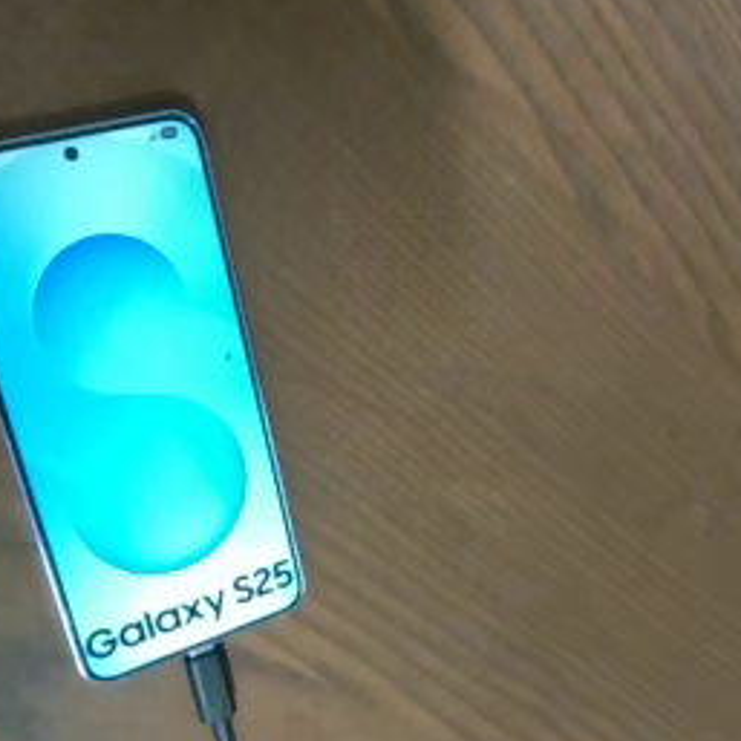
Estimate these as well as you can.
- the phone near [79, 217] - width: 6.8 cm
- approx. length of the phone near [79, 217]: 14.4 cm
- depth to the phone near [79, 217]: 23.5 cm
